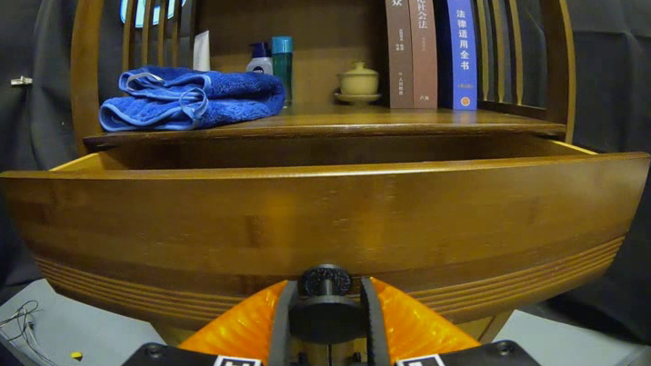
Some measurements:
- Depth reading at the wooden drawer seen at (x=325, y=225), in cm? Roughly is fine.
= 14
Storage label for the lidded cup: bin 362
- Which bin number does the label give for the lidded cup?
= The label says the lidded cup goes in bin 362.
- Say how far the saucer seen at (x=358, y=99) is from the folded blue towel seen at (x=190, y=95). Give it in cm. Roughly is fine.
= 29
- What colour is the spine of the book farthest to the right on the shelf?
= Blue with white lettering
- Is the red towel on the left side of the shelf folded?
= Yes, but the towel is blue
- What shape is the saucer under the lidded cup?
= The saucer is round.
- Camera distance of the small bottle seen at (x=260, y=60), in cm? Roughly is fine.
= 48
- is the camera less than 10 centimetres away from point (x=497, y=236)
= no
